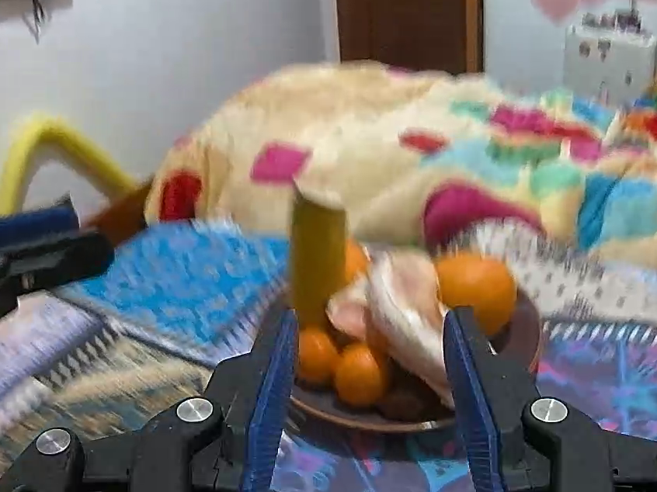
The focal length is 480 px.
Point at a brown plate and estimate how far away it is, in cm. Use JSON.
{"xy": [520, 335], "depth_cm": 30.3}
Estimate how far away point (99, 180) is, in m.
1.42
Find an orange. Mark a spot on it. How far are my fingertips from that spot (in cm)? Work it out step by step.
Where the fingertips would meet: pixel (370, 337), depth ≈ 12.9 cm
Orange: pixel (473, 279), depth ≈ 29.9 cm
Ahead = object depth - fingertip depth = 29.9 - 12.9 = 17.0 cm
Right of the fingertips ≈ 6.7 cm
Down from the fingertips ≈ 1.1 cm
Total distance = √(ahead² + right² + down²) = √(17.0² + 6.7² + 1.1²) = 18.3 cm
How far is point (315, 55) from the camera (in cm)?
288.4
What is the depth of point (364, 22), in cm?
281.5
